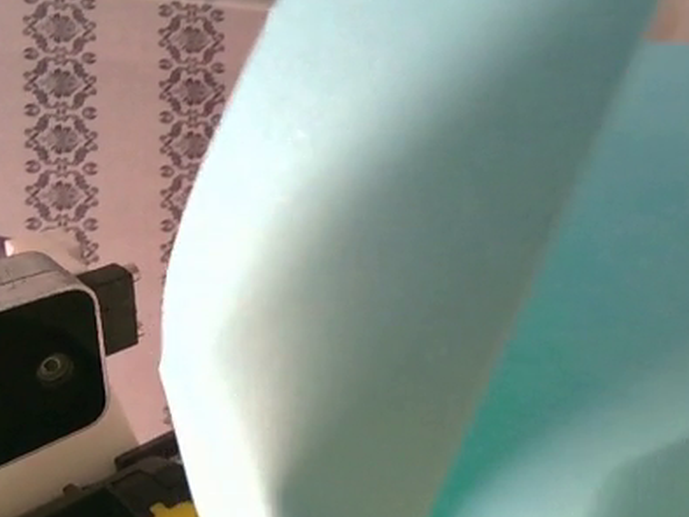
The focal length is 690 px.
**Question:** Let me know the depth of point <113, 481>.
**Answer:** It's about 18 centimeters away.

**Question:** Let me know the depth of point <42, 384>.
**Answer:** It's about 17 centimeters away.

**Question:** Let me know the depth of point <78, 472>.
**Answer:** It's about 19 centimeters away.

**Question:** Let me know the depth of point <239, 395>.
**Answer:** It's about 12 centimeters away.

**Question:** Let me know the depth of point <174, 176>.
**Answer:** It's about 79 centimeters away.

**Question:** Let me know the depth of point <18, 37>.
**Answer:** It's about 77 centimeters away.

